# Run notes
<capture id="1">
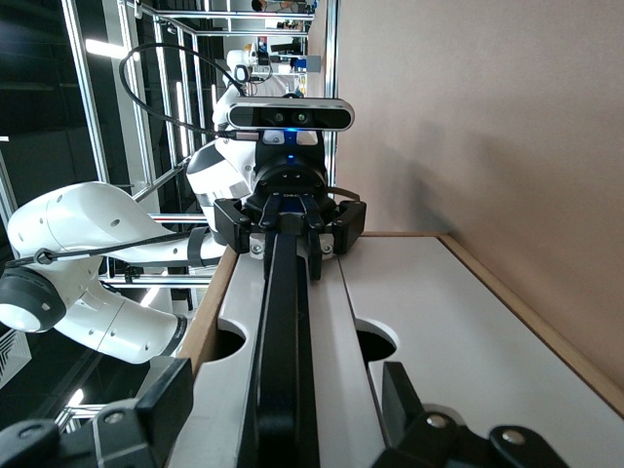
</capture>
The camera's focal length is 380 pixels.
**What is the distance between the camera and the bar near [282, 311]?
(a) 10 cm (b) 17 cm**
(b)

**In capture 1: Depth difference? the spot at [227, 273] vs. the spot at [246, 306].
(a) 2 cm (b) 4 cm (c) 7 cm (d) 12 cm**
(b)

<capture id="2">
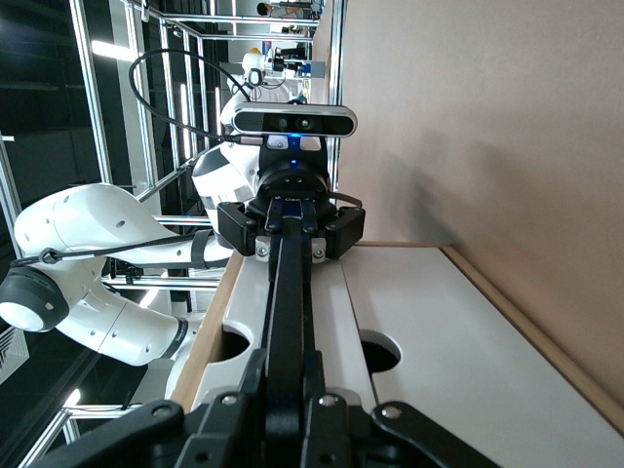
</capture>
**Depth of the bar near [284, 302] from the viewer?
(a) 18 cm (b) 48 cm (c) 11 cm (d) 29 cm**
(a)

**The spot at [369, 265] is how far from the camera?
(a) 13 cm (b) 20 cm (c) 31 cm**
(c)

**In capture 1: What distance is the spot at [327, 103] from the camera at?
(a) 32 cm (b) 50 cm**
(a)

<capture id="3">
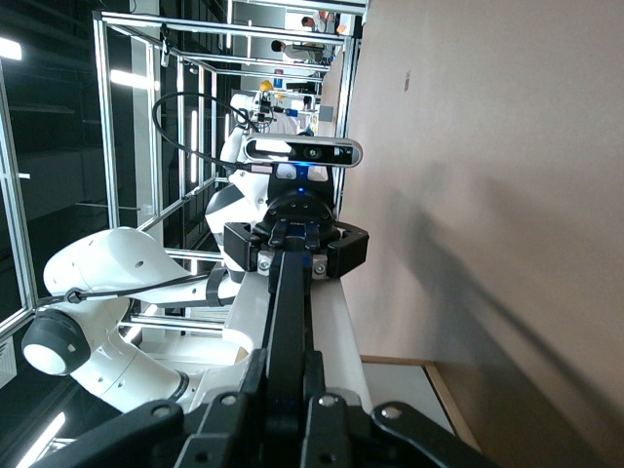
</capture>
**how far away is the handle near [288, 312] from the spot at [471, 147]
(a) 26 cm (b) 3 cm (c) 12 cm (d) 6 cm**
(a)

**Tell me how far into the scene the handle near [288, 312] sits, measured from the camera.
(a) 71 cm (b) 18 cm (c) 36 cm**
(b)

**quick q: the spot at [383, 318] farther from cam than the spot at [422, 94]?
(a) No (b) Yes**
(b)

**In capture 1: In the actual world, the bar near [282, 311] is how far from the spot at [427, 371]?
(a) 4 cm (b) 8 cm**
(b)

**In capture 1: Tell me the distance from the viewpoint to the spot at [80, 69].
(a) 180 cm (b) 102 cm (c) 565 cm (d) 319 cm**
(a)

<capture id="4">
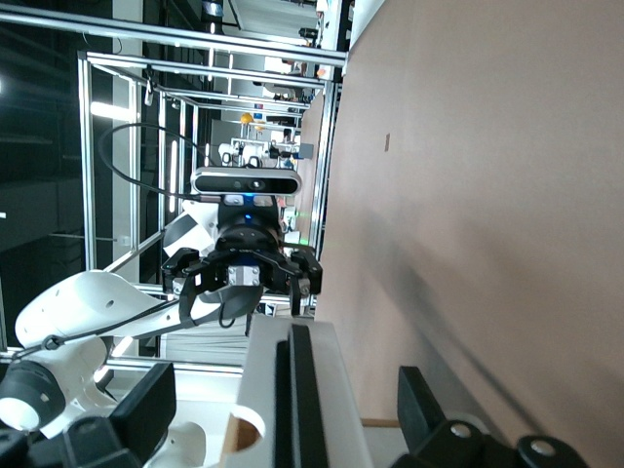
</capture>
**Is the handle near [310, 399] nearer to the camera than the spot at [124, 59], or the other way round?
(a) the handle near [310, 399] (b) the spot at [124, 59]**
(a)

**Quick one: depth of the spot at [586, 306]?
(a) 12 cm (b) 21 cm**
(b)

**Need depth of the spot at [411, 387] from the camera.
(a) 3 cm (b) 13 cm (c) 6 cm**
(b)

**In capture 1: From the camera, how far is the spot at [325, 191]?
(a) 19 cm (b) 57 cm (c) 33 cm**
(c)

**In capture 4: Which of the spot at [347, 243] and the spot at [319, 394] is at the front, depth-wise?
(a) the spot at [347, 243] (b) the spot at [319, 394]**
(b)

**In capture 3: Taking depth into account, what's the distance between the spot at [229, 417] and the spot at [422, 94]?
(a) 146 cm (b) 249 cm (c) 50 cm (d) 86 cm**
(c)

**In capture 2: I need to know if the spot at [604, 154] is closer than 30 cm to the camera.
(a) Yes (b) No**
(a)

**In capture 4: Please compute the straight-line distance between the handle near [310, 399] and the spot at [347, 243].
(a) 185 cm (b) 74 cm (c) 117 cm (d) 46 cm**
(b)

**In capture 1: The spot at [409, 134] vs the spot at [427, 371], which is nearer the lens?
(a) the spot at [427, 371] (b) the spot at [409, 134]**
(a)

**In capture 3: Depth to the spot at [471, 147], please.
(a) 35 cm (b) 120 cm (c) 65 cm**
(a)

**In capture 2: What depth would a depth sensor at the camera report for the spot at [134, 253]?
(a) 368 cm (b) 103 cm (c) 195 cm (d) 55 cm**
(d)

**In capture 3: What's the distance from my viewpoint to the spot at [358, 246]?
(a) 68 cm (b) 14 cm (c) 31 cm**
(c)

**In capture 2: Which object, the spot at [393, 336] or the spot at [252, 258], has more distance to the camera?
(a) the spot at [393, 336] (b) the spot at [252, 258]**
(b)

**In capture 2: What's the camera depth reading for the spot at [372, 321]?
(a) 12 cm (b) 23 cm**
(b)

